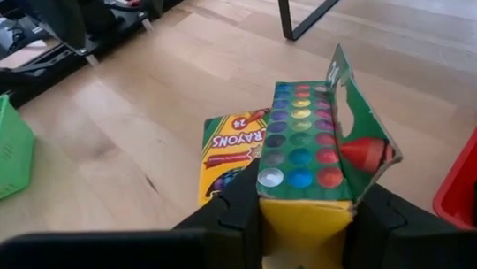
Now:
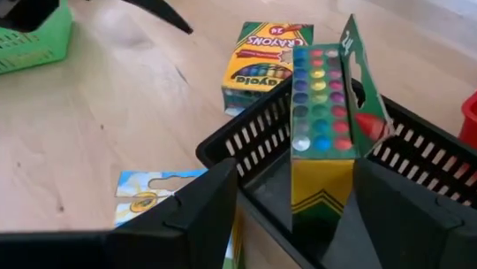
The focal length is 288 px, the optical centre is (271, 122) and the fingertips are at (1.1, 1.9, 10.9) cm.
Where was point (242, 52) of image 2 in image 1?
[210, 160]
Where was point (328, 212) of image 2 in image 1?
out of view
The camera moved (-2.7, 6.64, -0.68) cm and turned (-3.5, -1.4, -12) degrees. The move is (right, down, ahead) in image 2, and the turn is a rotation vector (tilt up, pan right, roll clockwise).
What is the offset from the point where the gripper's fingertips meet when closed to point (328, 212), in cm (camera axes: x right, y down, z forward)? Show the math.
Same point in image 1: out of view, so can't triangulate
Estimated depth ~ 13.2 cm
Right of the camera = (x - centre x) * depth / focal length = (328 - 271) * 13.2 / 288 = 2.6 cm
Down from the camera = (y - centre y) * depth / focal length = (212 - 122) * 13.2 / 288 = 4.1 cm
From the fingertips = (right, down, depth) - fingertips = (2.6, 4.1, 13.2) - (1.1, 1.9, 10.9) = (1.5, 2.2, 2.3) cm
Is that point where the fingertips would close? no
